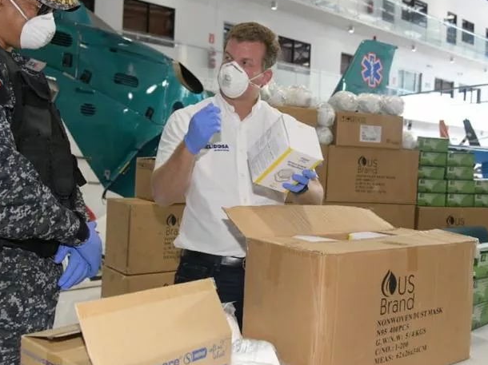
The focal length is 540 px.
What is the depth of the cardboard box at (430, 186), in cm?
468.4
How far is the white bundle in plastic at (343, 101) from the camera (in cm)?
442.6
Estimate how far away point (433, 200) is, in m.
4.672
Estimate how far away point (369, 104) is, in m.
4.434
